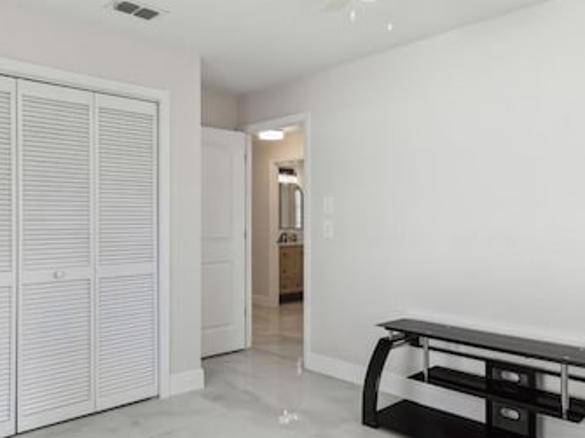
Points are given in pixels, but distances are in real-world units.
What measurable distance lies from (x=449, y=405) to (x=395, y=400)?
37cm

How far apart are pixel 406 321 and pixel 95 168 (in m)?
2.27

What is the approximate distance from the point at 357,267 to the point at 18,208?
8.00 ft

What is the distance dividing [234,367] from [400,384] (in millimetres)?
1396

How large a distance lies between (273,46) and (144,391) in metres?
2.58

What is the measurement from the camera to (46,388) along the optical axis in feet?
9.31

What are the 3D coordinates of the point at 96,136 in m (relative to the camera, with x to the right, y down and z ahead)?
(-1.26, -0.53, 3.10)

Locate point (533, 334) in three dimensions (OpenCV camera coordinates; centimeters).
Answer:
(137, 67, 302)

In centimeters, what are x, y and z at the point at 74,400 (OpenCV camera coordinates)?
(-137, 114, 296)

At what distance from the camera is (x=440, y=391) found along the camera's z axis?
11.1ft

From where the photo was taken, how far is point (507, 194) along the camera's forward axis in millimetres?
3160

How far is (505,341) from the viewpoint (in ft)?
9.49

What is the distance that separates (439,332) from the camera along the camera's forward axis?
10.1 feet

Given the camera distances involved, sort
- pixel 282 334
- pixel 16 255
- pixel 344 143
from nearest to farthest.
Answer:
1. pixel 16 255
2. pixel 344 143
3. pixel 282 334

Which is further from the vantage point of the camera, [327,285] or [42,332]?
[327,285]

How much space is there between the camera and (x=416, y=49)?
3585 mm

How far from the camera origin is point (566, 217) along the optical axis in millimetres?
2930

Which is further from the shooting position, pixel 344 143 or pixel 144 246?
pixel 344 143

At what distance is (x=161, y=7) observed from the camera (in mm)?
2873

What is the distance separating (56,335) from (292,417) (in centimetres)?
156

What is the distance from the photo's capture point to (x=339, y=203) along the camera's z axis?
4047mm

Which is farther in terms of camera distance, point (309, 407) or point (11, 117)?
point (309, 407)

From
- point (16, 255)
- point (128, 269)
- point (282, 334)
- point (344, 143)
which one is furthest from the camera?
point (282, 334)
